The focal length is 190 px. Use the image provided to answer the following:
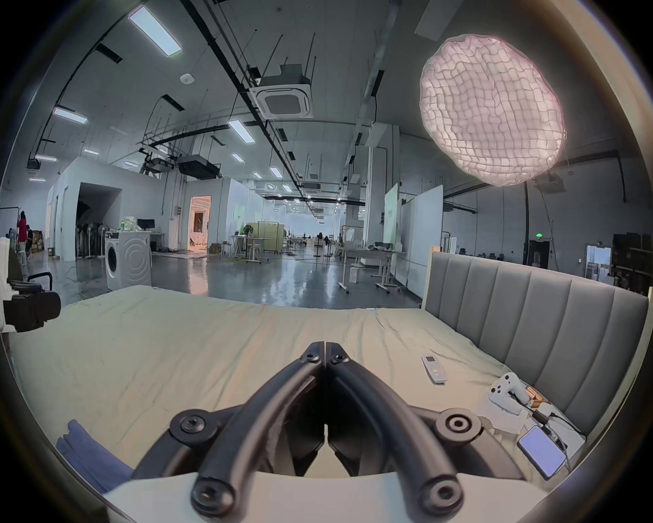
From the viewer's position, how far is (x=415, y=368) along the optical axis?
506mm

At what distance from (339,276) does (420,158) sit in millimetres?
5837

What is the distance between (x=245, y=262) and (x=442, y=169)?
8317 mm

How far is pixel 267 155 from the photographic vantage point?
667.6 centimetres

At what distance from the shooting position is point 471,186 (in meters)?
6.182

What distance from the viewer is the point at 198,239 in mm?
6509

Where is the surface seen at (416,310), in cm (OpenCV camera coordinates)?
(53.2, 28.7, 104.1)

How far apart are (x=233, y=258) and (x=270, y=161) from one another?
13.385 ft

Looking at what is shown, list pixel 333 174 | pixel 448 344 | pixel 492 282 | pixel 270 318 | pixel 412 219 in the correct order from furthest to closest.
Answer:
pixel 333 174 > pixel 412 219 > pixel 270 318 > pixel 448 344 > pixel 492 282

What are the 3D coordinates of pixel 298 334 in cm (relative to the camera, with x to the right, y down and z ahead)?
(-11.0, 28.4, 71.4)

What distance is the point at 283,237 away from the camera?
694.9cm

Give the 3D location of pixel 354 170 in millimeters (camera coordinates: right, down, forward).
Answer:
(1076, -3578, 6978)

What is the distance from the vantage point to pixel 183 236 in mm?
6228

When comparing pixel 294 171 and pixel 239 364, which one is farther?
pixel 294 171

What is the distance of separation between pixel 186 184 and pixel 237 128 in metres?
4.451

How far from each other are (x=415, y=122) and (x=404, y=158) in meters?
1.652

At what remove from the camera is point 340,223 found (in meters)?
7.264

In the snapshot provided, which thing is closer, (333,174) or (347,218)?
(347,218)

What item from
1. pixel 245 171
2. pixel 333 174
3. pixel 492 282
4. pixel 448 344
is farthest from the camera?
pixel 333 174

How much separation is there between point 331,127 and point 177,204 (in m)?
6.486

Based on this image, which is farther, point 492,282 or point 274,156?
point 274,156

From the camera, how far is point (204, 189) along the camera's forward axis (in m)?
6.271

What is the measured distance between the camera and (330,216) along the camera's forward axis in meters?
7.258
